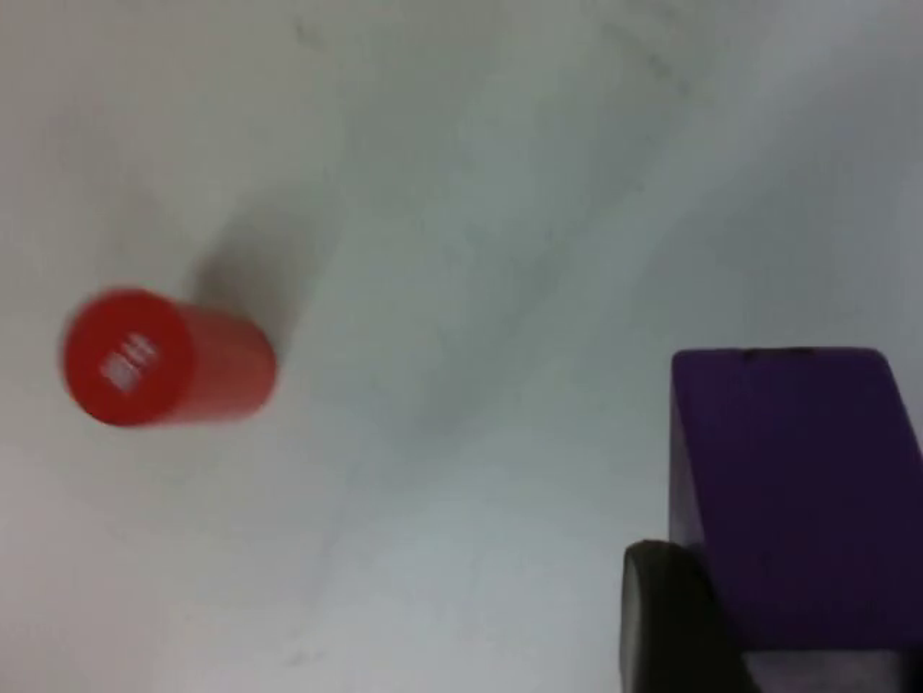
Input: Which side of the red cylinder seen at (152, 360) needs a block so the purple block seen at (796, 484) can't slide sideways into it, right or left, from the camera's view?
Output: Right
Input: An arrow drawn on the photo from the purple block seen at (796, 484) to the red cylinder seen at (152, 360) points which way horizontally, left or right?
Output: Left
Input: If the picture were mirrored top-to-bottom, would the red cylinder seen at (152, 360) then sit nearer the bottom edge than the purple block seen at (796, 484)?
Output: Yes
